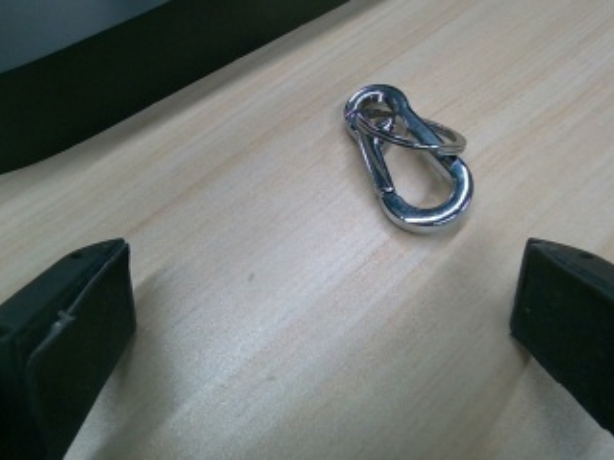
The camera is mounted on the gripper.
> how far between the point at (363, 259) and the carabiner @ (407, 158)
Answer in cm.
About 3.6 cm apart.
> nearer the camera? the point at (141, 140) or the point at (417, 23)
The nearer one is the point at (141, 140).
> What distance separates the carabiner @ (407, 158) from the camera in cm?
I'd say 12.4 cm.
> The point at (259, 309) — depth in cm?
About 10.0 cm.
> 20 cm — is the point at (363, 259) closer than that to the camera? Yes or no?
yes
> how far away is the point at (352, 190) from the camera in this shot
Answer in cm.
The point at (352, 190) sits about 11.8 cm away.
